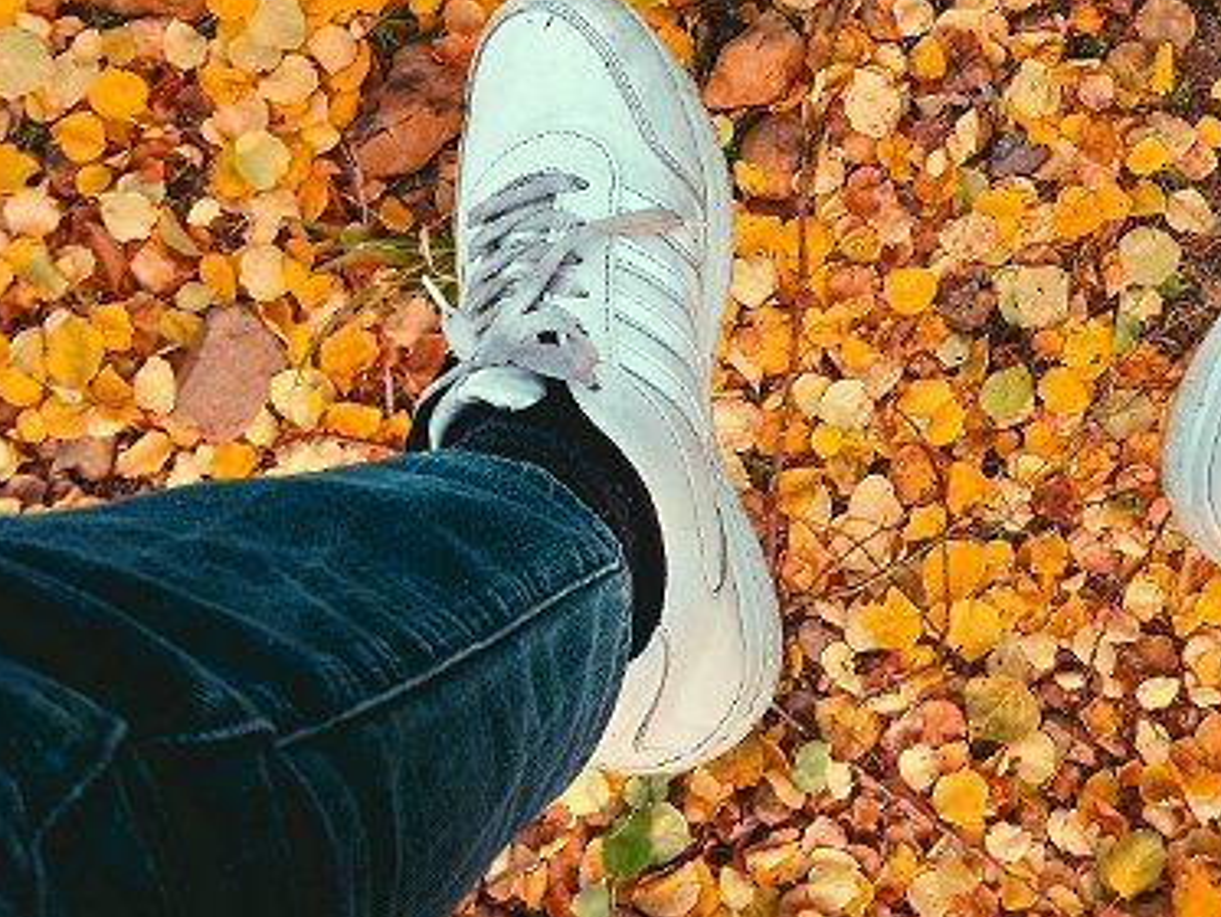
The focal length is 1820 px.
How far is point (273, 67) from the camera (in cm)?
69.9
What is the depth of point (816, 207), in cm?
69.9
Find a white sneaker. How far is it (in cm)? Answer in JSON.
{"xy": [613, 329], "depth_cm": 65.8}
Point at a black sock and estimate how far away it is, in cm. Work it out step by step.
Position in the image: (581, 476)
Edge pixels: (473, 401), (662, 568)
Span in the image = sqrt((662 - 473)^2 + (568 - 401)^2) = 252 px
Actual span: about 8.5 cm
Distance from the camera = focal length * actual span / span in the image = 1820 * 8.5 / 252 = 61.4 cm
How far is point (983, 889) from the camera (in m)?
0.663
